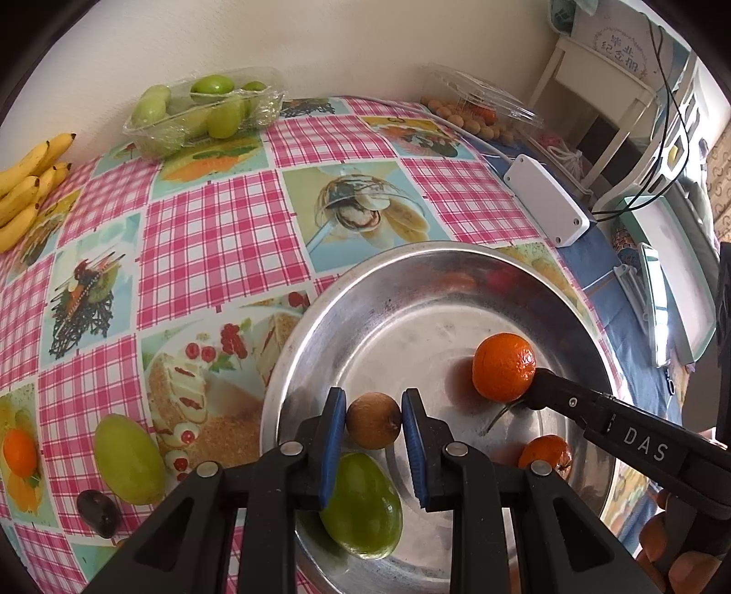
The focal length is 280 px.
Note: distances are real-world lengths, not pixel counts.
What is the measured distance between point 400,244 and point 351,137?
15.7cm

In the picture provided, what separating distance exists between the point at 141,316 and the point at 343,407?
14.3 cm

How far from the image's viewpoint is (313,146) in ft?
0.767

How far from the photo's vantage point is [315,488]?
0.209 ft

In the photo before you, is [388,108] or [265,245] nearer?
[265,245]

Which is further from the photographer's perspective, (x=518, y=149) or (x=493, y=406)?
(x=518, y=149)

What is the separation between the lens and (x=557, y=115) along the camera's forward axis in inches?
17.34

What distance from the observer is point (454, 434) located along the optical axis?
146 millimetres

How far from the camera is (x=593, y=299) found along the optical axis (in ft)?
0.759

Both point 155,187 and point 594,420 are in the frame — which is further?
point 155,187

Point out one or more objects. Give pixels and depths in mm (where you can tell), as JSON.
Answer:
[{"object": "small brown fruit", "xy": [373, 421], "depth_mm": 108}, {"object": "white power box", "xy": [544, 206], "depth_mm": 248}, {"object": "green mango", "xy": [366, 507], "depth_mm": 95}, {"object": "dark plum", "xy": [98, 512]}, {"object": "steel bowl", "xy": [556, 327], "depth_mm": 175}]

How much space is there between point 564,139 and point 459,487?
891 mm

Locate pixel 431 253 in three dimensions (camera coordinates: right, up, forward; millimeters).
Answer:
(35, 40, 157)

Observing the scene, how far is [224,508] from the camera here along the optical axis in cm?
5.5

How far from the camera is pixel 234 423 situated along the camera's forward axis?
0.414 ft

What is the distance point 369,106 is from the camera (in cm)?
31.0

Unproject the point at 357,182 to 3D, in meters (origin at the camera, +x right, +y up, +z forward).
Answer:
(-0.011, 0.120, 0.220)

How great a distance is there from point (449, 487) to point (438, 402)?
92mm
